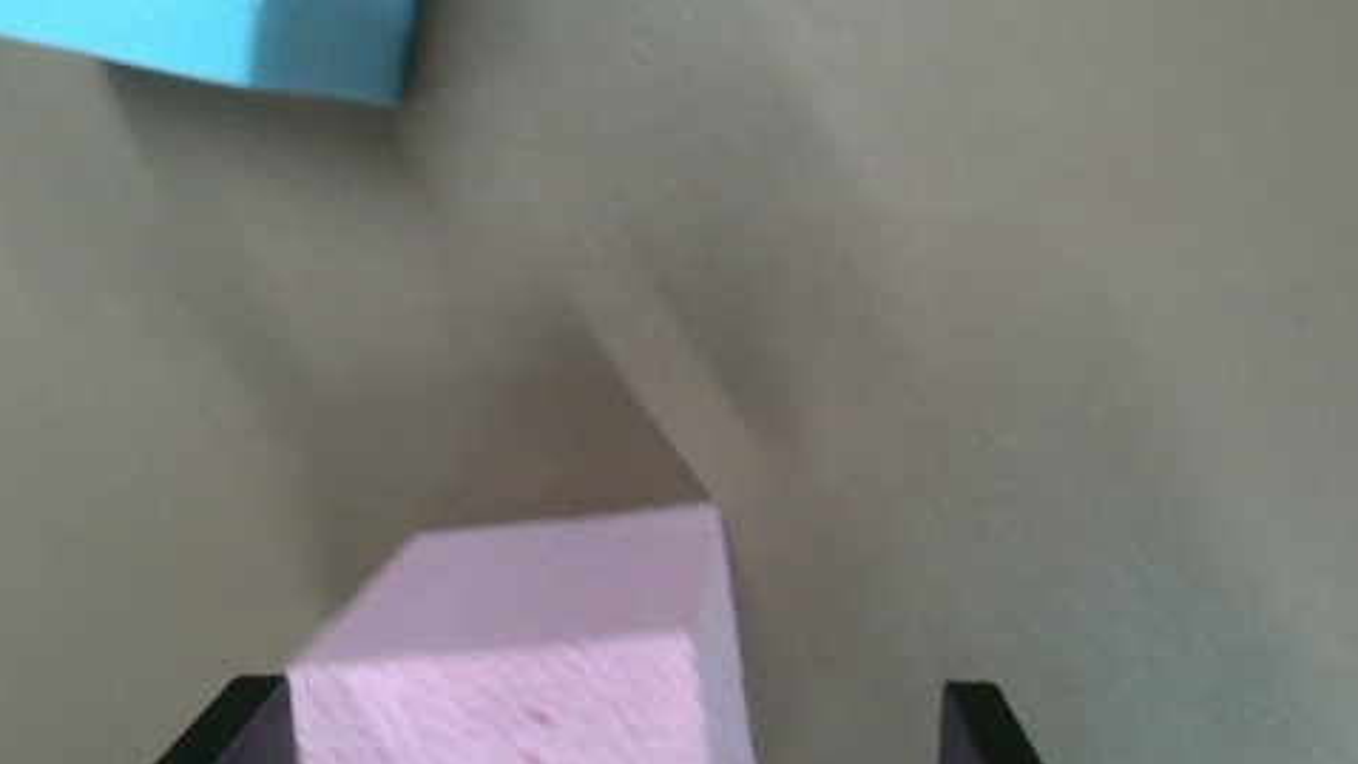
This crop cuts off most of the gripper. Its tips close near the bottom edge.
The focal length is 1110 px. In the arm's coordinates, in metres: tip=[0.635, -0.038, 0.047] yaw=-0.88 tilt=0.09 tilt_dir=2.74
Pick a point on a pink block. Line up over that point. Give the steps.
Pink block: pixel (527, 742)
Going straight down, the gripper lands at: (616, 743)
Offset right in the image ≈ -0.011 m
Offset up in the image ≈ 0.005 m
Image right, in the arm's axes = (cos(yaw), sin(yaw)) = (cos(-0.88), sin(-0.88)) = (0.637, -0.771)
Image up, in the arm's axes = (-sin(yaw), cos(yaw)) = (0.771, 0.637)
Move = offset right × image right + offset up × image up = -0.011 × (0.637, -0.771) + 0.005 × (0.771, 0.637) = (-0.003, 0.012) m
Target = tip + move = (0.635, -0.038) + (-0.003, 0.012) = (0.632, -0.026) m
Length of the move = √((-0.003)² + 0.012²) = 0.012 m
Lined up already (within 0.02 m)? 0.012 < 0.02, so yes
